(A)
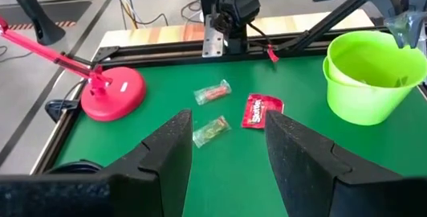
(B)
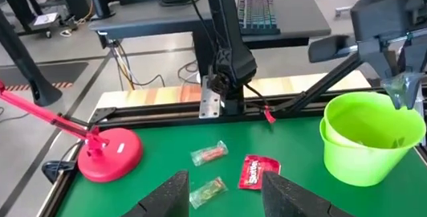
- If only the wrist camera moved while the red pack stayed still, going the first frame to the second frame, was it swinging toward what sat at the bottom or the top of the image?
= the top
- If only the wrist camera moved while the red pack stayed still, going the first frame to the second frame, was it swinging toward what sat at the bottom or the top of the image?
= the top
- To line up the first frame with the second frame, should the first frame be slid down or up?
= down
